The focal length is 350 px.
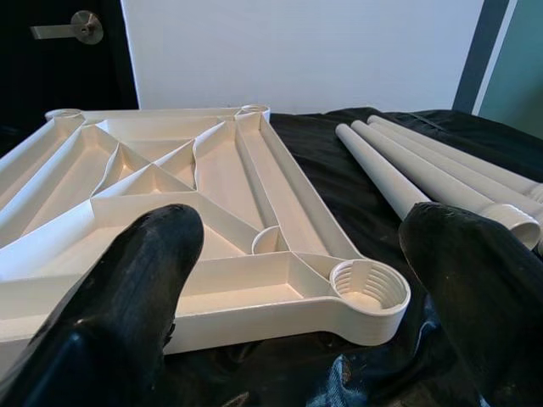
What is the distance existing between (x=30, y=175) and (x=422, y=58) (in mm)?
855

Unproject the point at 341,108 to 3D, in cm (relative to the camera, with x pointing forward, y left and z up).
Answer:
(84.9, -15.8, 23.8)

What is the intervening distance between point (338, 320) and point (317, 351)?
0.024 meters

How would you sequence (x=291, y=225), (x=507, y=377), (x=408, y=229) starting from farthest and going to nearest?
(x=291, y=225) → (x=408, y=229) → (x=507, y=377)

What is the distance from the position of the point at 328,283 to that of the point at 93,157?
40.1 cm

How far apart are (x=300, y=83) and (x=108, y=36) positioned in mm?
418

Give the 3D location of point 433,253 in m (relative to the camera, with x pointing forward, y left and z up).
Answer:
(0.087, -0.039, -0.013)

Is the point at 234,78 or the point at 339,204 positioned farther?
the point at 234,78

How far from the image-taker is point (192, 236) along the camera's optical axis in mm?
96

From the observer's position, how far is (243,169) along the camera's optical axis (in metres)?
0.468

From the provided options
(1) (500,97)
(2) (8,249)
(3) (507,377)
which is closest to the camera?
(3) (507,377)

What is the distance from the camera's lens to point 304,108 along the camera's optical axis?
2.720ft

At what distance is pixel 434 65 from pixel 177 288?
0.962 meters

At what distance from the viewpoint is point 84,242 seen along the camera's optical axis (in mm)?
296

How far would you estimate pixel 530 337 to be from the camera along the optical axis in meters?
0.059

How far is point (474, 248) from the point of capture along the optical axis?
0.073 m

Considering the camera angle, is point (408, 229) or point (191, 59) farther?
point (191, 59)

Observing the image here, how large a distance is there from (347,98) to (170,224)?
828 mm

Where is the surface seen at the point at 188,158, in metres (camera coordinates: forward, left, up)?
(0.469, 0.122, 0.062)

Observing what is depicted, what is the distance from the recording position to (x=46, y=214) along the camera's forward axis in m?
0.336

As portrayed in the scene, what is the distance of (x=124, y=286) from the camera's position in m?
0.062

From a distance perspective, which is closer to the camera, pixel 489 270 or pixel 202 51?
pixel 489 270

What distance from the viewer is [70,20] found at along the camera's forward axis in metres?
0.715
